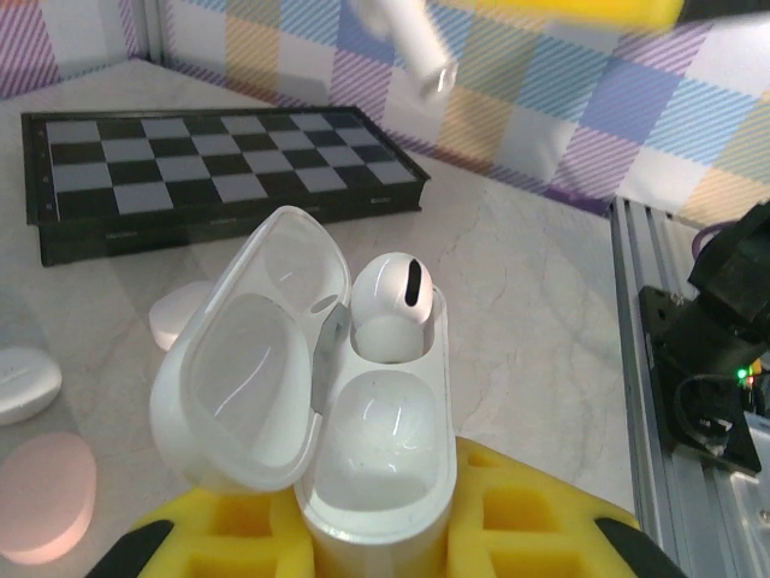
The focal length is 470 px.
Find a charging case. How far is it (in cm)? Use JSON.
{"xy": [268, 403], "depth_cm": 6.1}
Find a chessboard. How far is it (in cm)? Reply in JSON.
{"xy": [122, 181], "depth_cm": 39.3}
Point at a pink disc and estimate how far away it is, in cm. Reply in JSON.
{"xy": [49, 472], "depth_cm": 23.2}
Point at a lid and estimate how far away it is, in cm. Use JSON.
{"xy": [242, 382], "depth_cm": 5.9}
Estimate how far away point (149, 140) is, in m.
0.45
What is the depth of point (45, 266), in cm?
36.0
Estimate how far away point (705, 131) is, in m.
0.58
